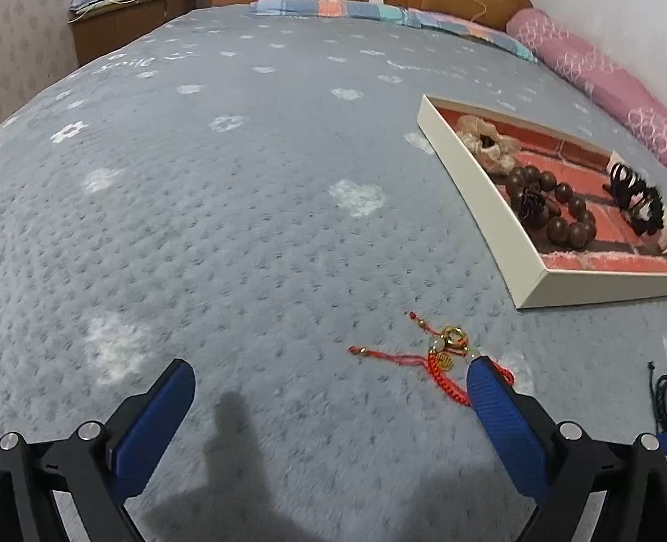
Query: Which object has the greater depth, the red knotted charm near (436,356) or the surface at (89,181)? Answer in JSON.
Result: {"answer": "surface at (89,181)"}
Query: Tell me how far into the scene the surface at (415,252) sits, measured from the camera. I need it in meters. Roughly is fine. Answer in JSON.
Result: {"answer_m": 0.20}
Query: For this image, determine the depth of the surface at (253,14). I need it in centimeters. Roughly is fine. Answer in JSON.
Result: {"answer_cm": 98}
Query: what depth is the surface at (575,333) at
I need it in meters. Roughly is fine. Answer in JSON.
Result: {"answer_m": 0.17}
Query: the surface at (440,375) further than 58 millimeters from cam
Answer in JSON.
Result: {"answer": true}
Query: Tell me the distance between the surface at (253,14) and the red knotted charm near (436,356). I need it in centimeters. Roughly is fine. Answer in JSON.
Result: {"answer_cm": 137}
